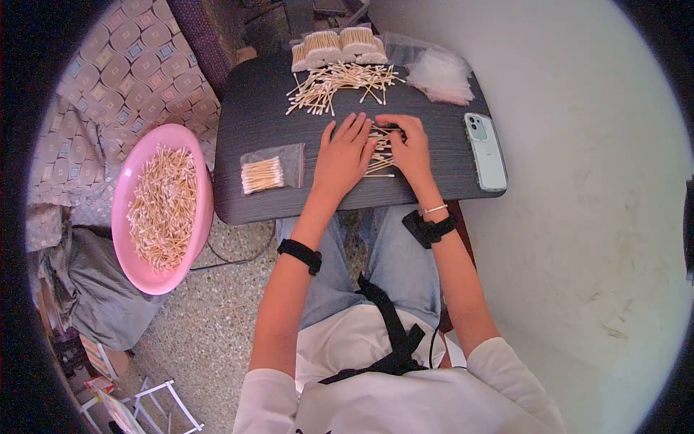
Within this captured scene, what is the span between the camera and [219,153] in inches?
13.16

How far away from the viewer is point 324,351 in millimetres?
353

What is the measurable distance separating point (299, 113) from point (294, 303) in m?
0.319

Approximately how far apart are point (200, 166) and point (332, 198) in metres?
0.243

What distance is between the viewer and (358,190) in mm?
366

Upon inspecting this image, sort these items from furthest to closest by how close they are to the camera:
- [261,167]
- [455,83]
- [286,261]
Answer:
[455,83] → [261,167] → [286,261]

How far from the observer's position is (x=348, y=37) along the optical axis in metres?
0.313

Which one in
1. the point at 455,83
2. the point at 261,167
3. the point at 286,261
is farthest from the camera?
the point at 455,83

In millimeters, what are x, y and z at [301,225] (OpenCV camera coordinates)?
(-89, -6, 310)

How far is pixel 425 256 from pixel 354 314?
0.573ft

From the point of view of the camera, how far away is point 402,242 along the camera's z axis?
0.415 metres

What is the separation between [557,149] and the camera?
31.9cm

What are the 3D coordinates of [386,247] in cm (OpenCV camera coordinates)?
(4.5, 3.5, 43.8)

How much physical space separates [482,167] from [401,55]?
0.987 feet

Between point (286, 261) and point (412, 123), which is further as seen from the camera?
point (412, 123)

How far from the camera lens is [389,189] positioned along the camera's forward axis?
0.368 meters

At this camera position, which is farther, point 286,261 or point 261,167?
point 261,167

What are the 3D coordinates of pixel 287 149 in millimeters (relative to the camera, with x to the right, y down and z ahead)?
(-128, -134, 340)

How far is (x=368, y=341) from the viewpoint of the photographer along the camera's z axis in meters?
0.361

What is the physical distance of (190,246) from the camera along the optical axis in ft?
0.919

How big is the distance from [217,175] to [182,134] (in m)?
0.134

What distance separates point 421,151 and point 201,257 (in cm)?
93.9
